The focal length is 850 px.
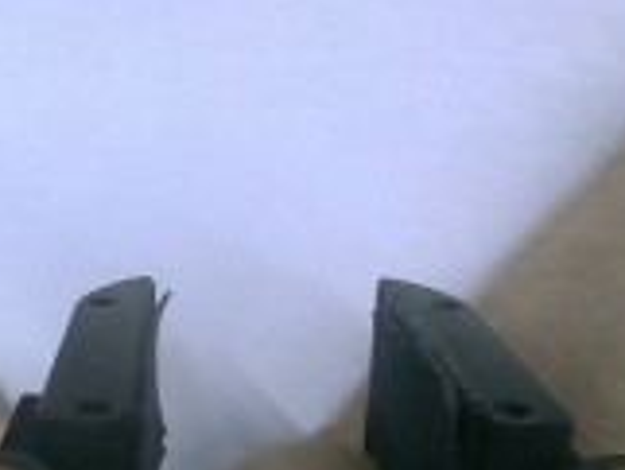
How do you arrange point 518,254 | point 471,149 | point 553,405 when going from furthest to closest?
point 471,149 > point 518,254 > point 553,405

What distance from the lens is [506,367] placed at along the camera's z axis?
0.268 feet

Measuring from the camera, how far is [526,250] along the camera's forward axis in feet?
0.442

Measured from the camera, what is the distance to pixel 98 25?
0.535 ft

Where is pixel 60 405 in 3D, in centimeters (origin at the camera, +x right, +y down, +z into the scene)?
(-2.2, 1.5, 7.1)

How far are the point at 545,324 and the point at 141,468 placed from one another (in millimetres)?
56

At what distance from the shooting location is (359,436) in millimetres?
102

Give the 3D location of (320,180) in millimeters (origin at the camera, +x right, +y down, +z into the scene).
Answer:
(1, -9, 145)

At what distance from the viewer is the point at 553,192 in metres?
0.151

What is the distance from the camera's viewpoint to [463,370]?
8.1 cm

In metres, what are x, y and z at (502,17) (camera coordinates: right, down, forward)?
(0.037, -0.043, 0.180)

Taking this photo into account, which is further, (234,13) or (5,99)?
(234,13)

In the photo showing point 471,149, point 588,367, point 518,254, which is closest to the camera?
point 588,367

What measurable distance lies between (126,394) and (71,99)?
89 millimetres

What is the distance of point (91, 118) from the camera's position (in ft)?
0.484

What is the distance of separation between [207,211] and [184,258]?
0.034ft

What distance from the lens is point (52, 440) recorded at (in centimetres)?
6.8

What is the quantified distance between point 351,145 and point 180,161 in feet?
0.098

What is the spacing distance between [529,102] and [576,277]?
0.058m

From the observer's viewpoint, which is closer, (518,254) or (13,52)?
(518,254)

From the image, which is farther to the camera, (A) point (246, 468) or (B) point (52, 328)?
(B) point (52, 328)

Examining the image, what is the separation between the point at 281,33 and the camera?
169 millimetres

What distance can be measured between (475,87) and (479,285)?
2.09 inches
